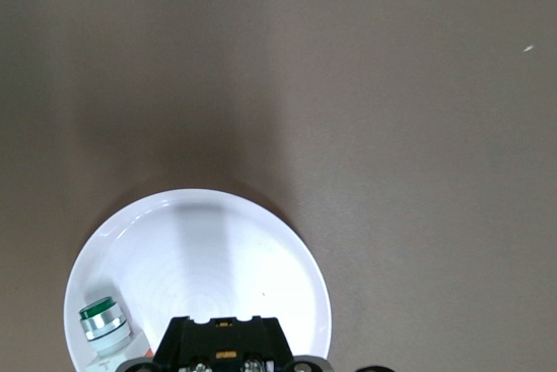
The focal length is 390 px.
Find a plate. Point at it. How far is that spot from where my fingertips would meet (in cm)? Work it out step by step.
Where the fingertips would meet: pixel (226, 338), depth: about 16.4 cm
Plate: pixel (203, 254), depth: about 27.4 cm
Ahead = object depth - fingertip depth = 27.4 - 16.4 = 11.0 cm
Right of the fingertips: about -2.3 cm
Down from the fingertips: about -1.8 cm
Distance = sqrt(ahead^2 + right^2 + down^2) = sqrt(11.0^2 + (-2.3)^2 + (-1.8)^2) = 11.4 cm
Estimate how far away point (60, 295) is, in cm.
28.7
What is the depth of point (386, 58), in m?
0.264
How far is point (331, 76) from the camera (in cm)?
26.6
